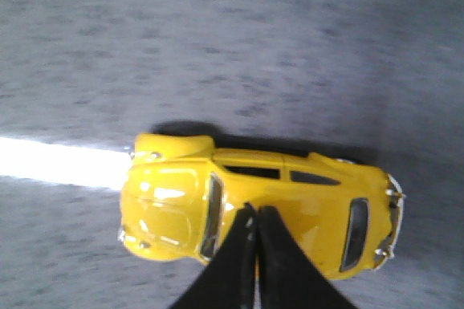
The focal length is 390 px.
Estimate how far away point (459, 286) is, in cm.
17.6
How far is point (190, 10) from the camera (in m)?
0.158
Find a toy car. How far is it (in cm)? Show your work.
Location: (186, 187)
Edges: (121, 191), (401, 221)
Size in the image = √((401 - 121)² + (221 - 191)²) = 282 px
Actual size ≈ 9.9 cm
Depth = focal length × actual size / size in the image = 390 × 9.9 / 282 = 13.7 cm
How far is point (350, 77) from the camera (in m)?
0.164
